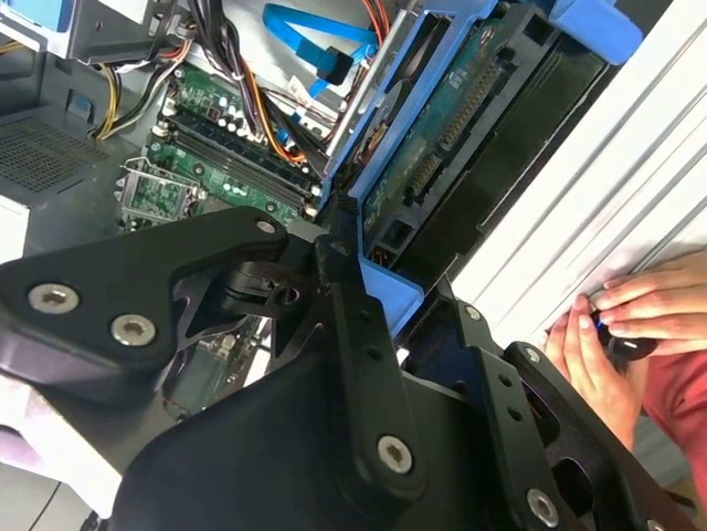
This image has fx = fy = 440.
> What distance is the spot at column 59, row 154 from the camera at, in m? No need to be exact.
0.35
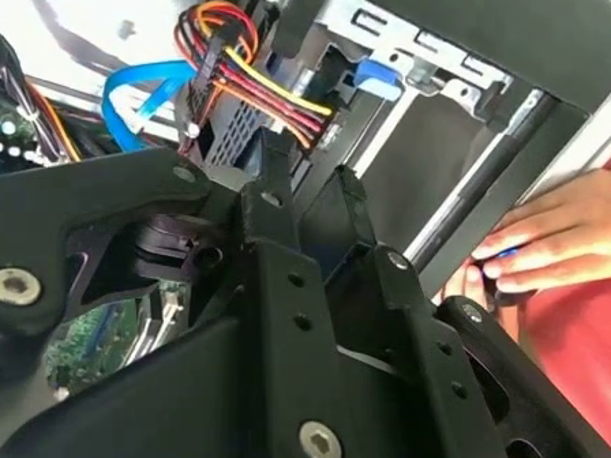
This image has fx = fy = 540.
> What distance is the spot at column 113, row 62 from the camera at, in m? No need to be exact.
0.32
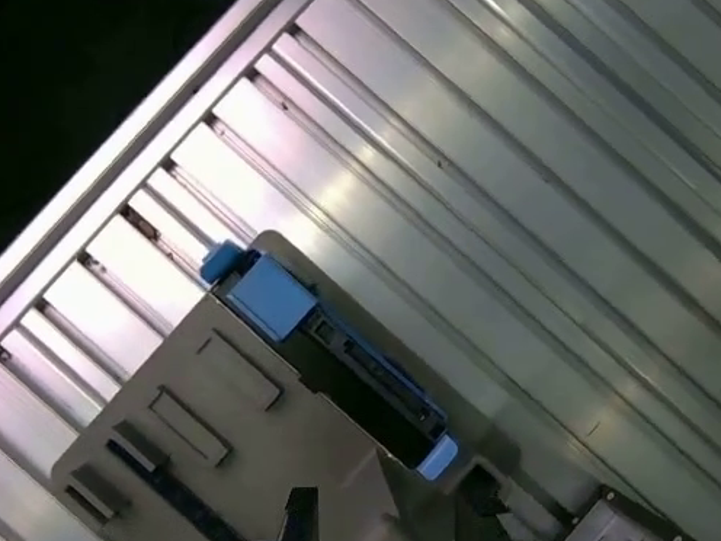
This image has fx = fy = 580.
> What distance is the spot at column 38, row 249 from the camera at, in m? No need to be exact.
0.36
